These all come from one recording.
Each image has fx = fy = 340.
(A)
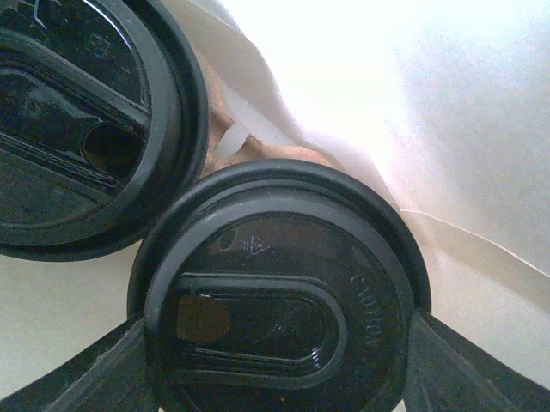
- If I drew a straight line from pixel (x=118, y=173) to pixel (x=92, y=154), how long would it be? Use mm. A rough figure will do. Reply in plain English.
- Pixel (x=118, y=173) and pixel (x=92, y=154) sit about 11 mm from each other.
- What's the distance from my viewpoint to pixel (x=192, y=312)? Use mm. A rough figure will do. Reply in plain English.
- Seen from the camera, pixel (x=192, y=312) lies at a depth of 86 mm.
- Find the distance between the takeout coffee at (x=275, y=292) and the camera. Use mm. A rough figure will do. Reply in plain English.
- The camera sees the takeout coffee at (x=275, y=292) at a depth of 85 mm.
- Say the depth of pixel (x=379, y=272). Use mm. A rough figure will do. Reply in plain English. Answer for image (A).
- Pixel (x=379, y=272) lies at roughly 86 mm from the camera.
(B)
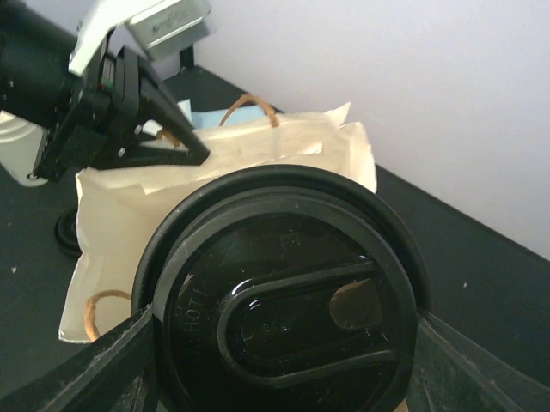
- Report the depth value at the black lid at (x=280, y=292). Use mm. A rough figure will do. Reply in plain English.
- The distance from the camera to the black lid at (x=280, y=292) comes out to 91 mm.
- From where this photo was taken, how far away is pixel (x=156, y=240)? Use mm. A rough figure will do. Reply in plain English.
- Seen from the camera, pixel (x=156, y=240) lies at a depth of 98 mm.
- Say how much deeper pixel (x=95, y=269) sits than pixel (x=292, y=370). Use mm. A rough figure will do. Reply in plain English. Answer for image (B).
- With pixel (x=292, y=370) set to zero depth, pixel (x=95, y=269) sits at 157 mm.
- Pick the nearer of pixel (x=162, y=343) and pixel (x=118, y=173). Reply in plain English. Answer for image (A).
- Of the two, pixel (x=162, y=343) and pixel (x=118, y=173), the one nearest the camera is pixel (x=162, y=343).
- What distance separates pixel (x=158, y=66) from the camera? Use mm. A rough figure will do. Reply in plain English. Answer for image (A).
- Seen from the camera, pixel (x=158, y=66) lies at a depth of 109 mm.
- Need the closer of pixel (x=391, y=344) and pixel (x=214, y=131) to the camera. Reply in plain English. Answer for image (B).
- Out of pixel (x=391, y=344) and pixel (x=214, y=131), closest to the camera is pixel (x=391, y=344).
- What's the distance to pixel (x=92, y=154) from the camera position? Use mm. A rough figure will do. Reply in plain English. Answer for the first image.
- Judging by eye, pixel (x=92, y=154) is 116 mm from the camera.
